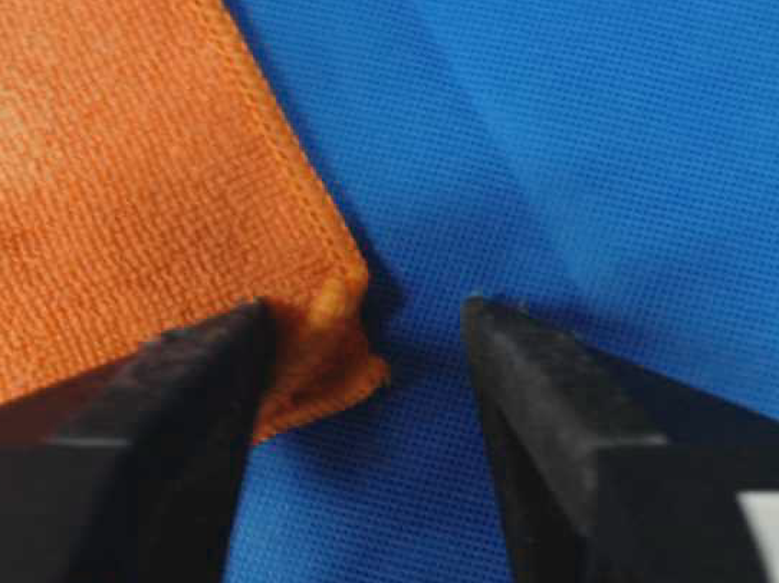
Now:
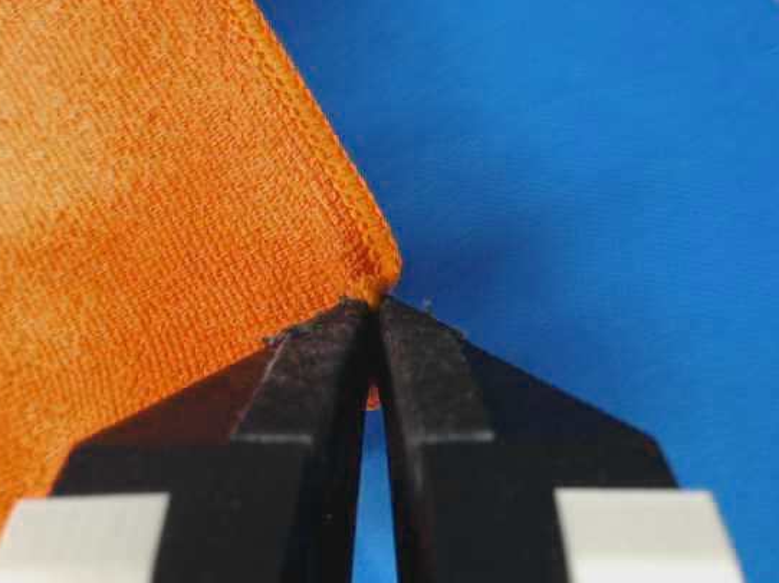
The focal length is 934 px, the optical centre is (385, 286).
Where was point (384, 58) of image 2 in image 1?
out of view
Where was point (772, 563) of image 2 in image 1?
out of view
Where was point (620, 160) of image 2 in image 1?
out of view
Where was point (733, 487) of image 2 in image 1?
out of view
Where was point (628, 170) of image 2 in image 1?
out of view
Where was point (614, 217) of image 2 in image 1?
out of view
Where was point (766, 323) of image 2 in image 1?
out of view
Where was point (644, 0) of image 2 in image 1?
out of view
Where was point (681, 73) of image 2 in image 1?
out of view
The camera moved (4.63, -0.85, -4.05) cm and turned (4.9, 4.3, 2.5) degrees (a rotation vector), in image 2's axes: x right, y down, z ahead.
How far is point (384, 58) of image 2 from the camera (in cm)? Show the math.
Match in image 1: out of view, so can't triangulate
Depth ≈ 24.5 cm
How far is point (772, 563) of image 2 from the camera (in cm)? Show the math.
Match in image 1: out of view, so can't triangulate
Depth ≈ 21.0 cm
